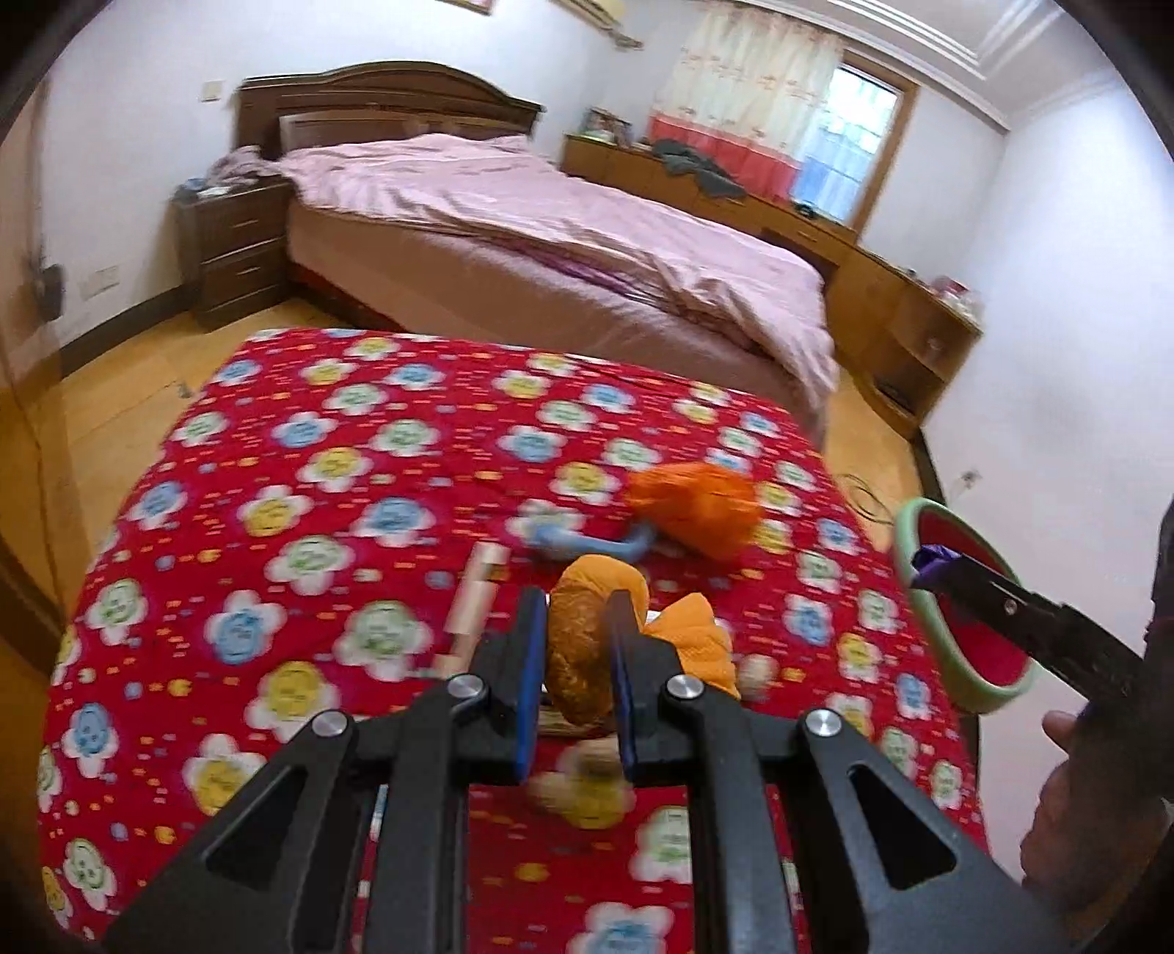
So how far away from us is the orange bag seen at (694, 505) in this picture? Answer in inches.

9.5 inches

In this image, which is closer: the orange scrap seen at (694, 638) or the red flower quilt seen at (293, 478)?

the orange scrap

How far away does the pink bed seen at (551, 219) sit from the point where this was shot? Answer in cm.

104.7 centimeters

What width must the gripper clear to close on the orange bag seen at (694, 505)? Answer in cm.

5.1 centimeters

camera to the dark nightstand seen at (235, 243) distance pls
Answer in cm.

107.8 centimeters

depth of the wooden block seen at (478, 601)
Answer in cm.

20.4 centimeters

